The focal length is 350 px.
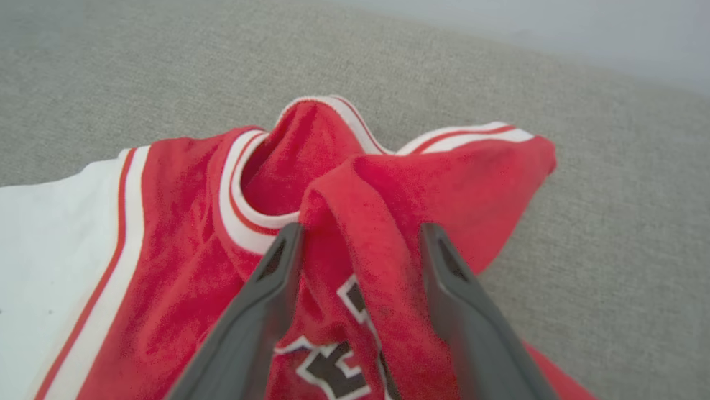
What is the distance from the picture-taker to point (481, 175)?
125 mm

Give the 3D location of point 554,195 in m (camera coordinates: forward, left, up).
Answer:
(0.176, -0.101, 0.002)

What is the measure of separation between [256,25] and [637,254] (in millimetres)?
268

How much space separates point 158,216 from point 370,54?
0.536 ft

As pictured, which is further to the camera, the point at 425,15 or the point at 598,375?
the point at 425,15

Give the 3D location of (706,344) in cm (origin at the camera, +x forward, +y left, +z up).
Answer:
(13.9, -15.1, -6.2)

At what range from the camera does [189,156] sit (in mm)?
172

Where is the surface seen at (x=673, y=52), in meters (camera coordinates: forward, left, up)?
(0.340, -0.320, 0.149)

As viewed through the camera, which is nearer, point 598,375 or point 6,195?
point 598,375

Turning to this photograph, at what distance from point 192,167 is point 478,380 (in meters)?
0.155

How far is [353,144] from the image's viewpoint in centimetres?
13.8

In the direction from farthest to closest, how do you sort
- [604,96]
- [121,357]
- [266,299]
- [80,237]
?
[604,96] → [80,237] → [121,357] → [266,299]

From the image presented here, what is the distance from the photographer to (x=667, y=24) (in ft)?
1.059

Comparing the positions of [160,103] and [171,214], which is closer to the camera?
[171,214]

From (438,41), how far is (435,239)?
20.0 cm

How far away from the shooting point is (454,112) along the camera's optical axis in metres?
0.205

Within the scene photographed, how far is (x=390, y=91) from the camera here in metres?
0.214

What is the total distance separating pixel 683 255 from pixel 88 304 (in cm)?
26.7

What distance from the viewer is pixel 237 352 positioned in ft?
0.224

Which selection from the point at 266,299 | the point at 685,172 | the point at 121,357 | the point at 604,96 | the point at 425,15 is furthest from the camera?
the point at 425,15

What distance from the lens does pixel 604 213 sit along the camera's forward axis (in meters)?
0.171

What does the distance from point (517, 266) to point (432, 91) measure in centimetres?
11.6

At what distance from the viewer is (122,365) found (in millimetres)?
123
